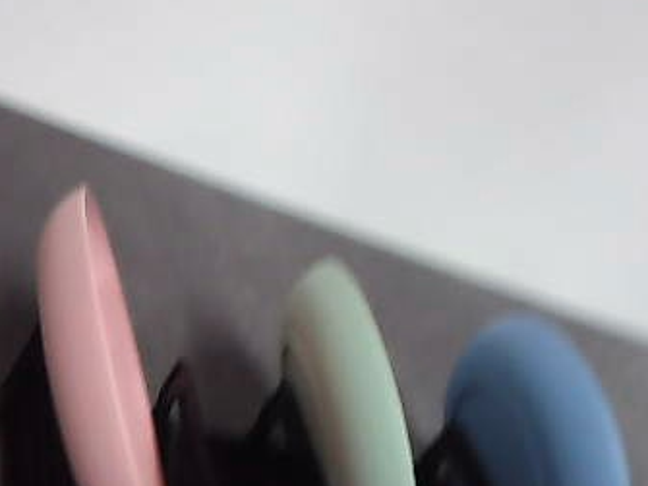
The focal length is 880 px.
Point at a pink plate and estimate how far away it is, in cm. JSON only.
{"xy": [95, 366], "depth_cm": 33.4}
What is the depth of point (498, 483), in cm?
54.7
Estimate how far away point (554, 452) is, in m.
0.484
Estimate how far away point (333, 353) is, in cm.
41.6
